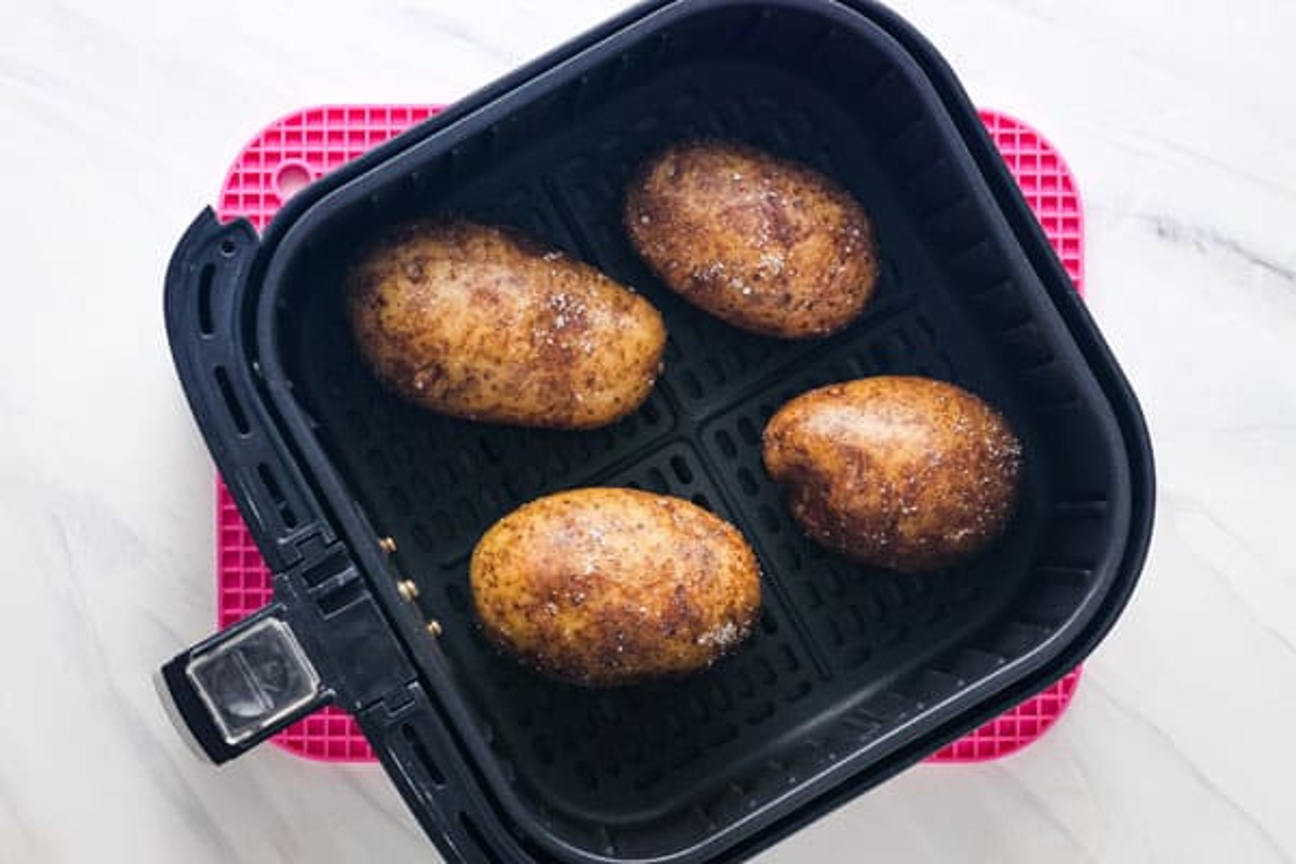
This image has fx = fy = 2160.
Is the basket handle nearer to the point the photo was taken from than the pink silicone mat near (372, 126)? Answer: yes
How far does the spot at (757, 402) lie from the point of view of this shot? Answer in centimeters. Answer: 76 centimeters
Could you check if the potato near (500, 327) is closer to the camera than 30 centimeters? Answer: no
How far does the spot at (219, 119) lie from the point of view of this shot? Answer in centimeters. Answer: 77 centimeters
Estimate the distance from the camera to the spot at (845, 152). Answer in centimeters. Answer: 76 centimeters
depth of the spot at (556, 659)
Answer in centimeters. Answer: 71 centimeters
